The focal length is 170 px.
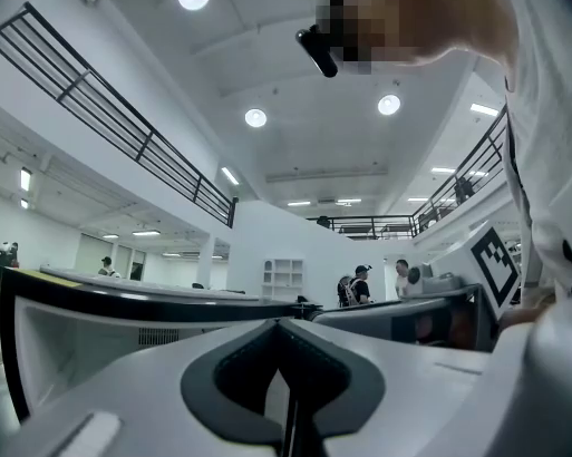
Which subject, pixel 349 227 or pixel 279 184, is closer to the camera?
pixel 349 227

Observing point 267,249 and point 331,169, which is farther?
point 331,169

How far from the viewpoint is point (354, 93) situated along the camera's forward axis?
3.789 metres

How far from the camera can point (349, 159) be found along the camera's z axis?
6.194 metres

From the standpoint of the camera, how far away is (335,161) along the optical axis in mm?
6307

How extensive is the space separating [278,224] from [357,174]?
4628 millimetres

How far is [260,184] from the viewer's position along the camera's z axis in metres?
7.313

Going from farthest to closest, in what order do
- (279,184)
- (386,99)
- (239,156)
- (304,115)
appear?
1. (279,184)
2. (239,156)
3. (304,115)
4. (386,99)

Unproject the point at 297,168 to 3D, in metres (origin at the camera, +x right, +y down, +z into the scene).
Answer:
(0.473, -2.482, 6.810)

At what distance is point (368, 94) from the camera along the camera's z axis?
3741 mm

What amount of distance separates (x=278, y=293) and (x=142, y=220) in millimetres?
3816

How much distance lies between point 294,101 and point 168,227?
4924 mm

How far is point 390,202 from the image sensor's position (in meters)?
7.561

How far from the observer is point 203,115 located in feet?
11.566

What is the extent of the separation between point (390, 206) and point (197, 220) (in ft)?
27.283

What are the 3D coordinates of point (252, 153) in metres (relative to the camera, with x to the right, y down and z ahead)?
(-1.232, -2.854, 5.998)

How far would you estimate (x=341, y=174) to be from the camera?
22.939 feet

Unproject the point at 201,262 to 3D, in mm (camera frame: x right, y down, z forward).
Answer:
(-2005, 798, 3647)

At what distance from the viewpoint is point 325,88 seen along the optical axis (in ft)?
12.423

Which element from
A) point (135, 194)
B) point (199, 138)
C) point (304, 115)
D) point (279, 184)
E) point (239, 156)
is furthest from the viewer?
point (279, 184)

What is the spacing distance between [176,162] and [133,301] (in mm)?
3722

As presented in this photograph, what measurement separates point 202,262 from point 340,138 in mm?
5743

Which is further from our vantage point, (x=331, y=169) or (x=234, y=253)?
(x=331, y=169)
